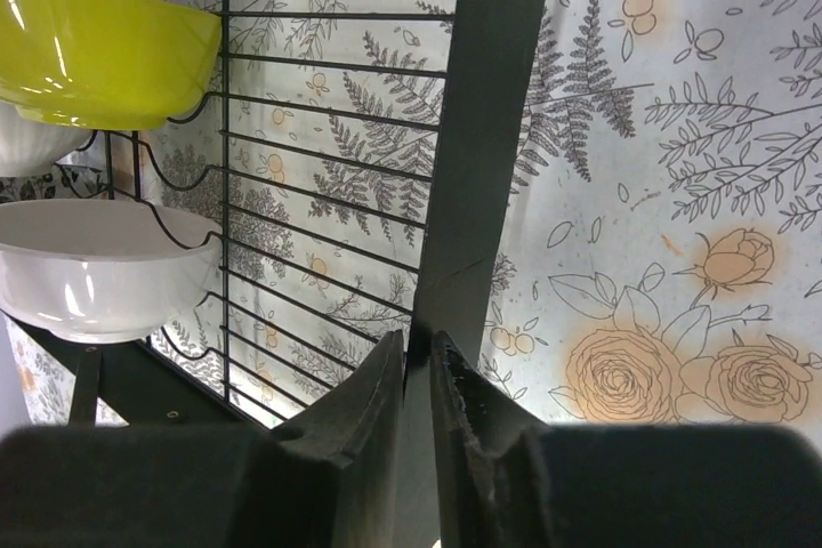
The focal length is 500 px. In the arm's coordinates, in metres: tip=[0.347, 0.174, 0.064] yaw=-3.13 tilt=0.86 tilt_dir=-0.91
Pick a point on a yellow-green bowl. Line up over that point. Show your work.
Yellow-green bowl: pixel (99, 63)
Going straight down, the gripper lands at: (474, 312)
Error right in the image ≈ -0.135 m
Error up in the image ≈ 0.091 m
Image right, in the arm's axes = (cos(yaw), sin(yaw)) = (cos(-3.13), sin(-3.13)) = (-1.000, -0.012)
Image up, in the arm's axes = (-sin(yaw), cos(yaw)) = (0.012, -1.000)
Move = error right · image right + error up · image up = -0.135 · (-1.000, -0.012) + 0.091 · (0.012, -1.000) = (0.136, -0.089) m
Goal = tip + move = (0.347, 0.174) + (0.136, -0.089) = (0.483, 0.085) m
Distance to move = √(0.136² + (-0.089)²) = 0.163 m
Lined up before moving (within 0.02 m)? 0.163 ≥ 0.02, so no
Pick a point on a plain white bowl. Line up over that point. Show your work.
Plain white bowl: pixel (82, 268)
Going straight down, the gripper lands at: (474, 312)
Error right in the image ≈ -0.152 m
Error up in the image ≈ 0.010 m
Image right, in the arm's axes = (cos(yaw), sin(yaw)) = (cos(-3.13), sin(-3.13)) = (-1.000, -0.012)
Image up, in the arm's axes = (-sin(yaw), cos(yaw)) = (0.012, -1.000)
Move = error right · image right + error up · image up = -0.152 · (-1.000, -0.012) + 0.010 · (0.012, -1.000) = (0.152, -0.008) m
Goal = tip + move = (0.347, 0.174) + (0.152, -0.008) = (0.499, 0.166) m
Distance to move = √(0.152² + (-0.008)²) = 0.152 m
Lined up before moving (within 0.02 m)? 0.152 ≥ 0.02, so no
